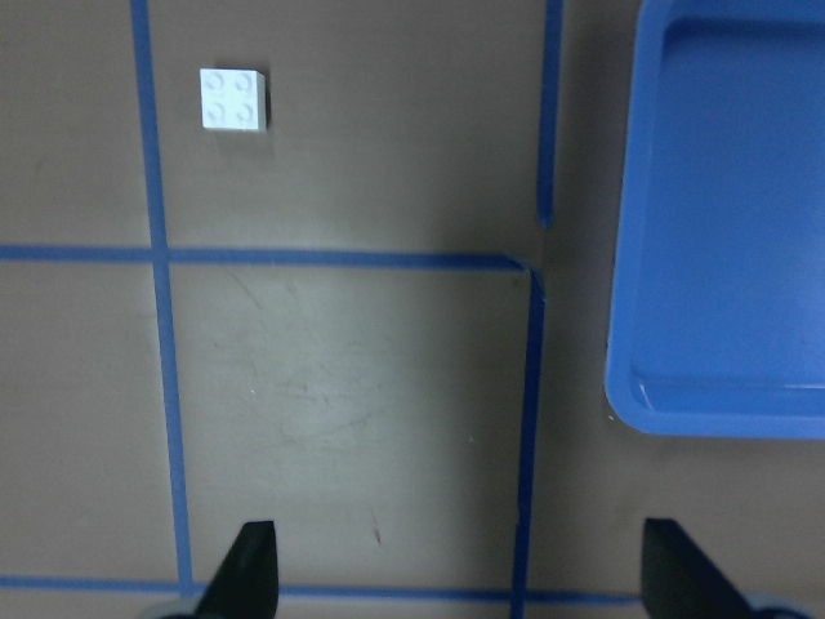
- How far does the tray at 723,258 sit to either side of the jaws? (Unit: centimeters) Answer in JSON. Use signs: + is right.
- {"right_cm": 18.0}
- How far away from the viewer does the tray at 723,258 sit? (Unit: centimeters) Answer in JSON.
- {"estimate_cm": 37.8}
